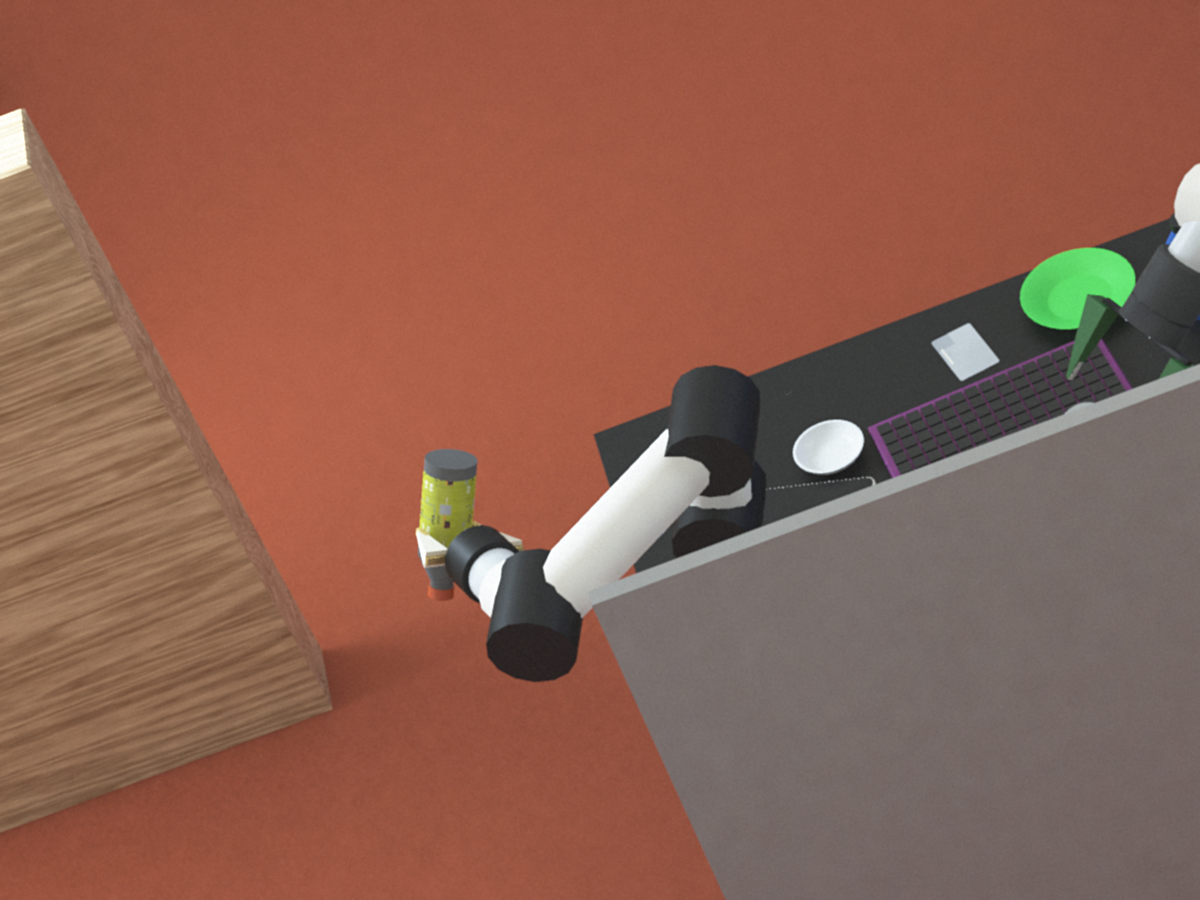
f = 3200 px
- Estimate the bowl at 828,447's real width, not how big it looks in the image.
- 0.09 m
